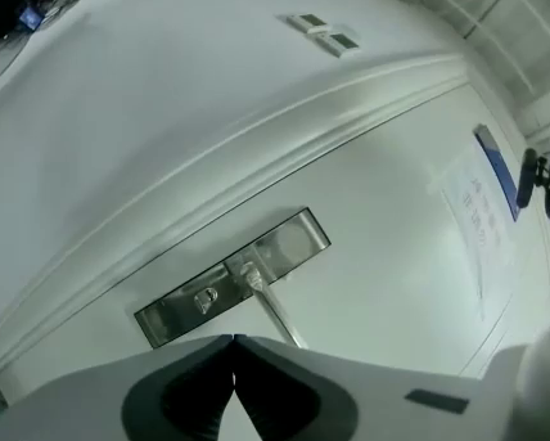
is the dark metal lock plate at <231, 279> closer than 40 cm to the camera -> Yes
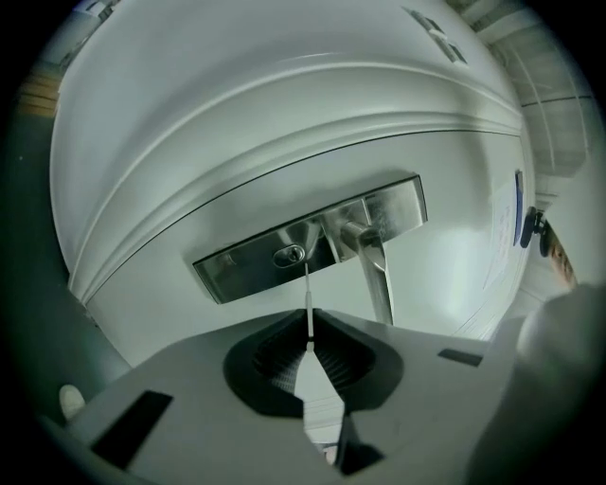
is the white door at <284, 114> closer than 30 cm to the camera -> Yes
